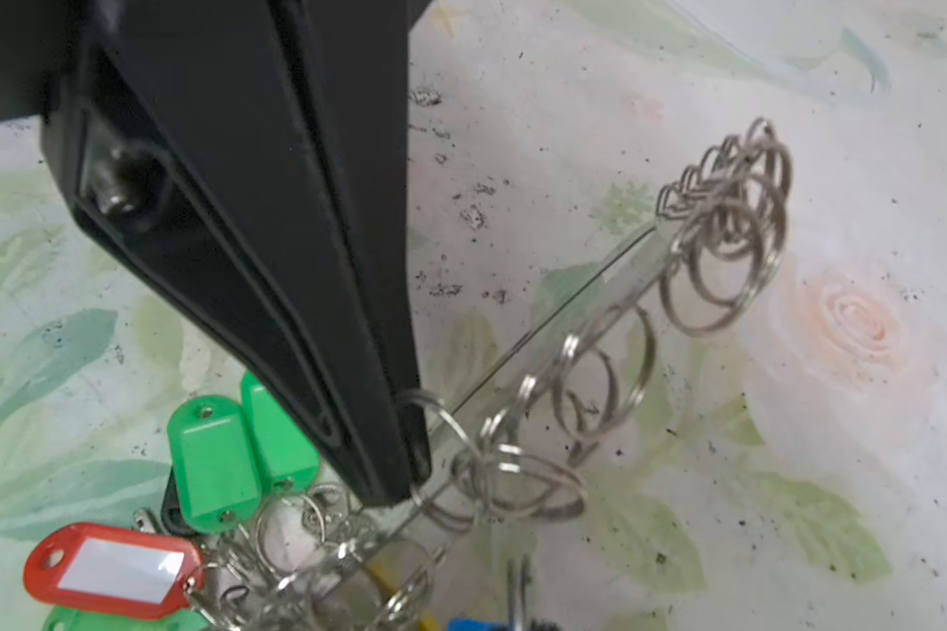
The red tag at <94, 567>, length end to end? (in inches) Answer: 1.8 inches.
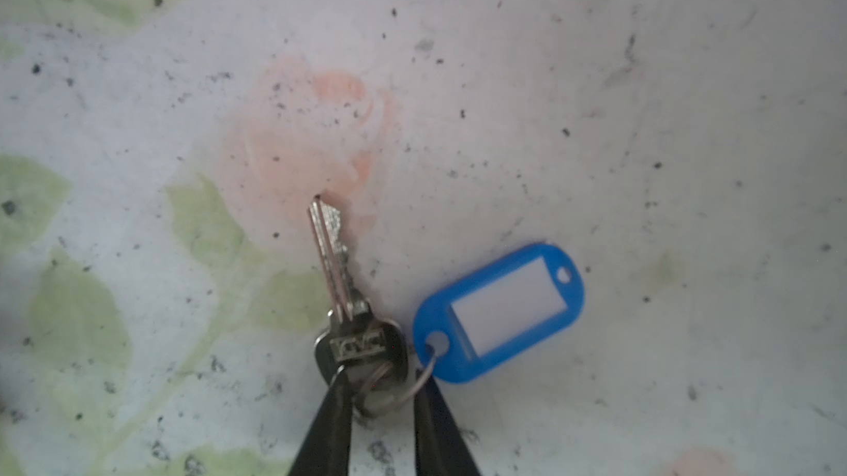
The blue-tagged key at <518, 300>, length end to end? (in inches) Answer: 1.8 inches.
